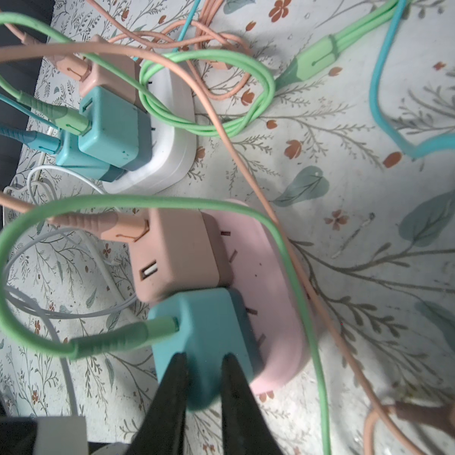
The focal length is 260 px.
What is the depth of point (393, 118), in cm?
13.1
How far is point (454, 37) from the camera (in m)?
0.12
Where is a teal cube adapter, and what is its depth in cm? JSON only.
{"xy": [215, 334], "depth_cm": 10.0}
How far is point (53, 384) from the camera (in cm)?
29.9
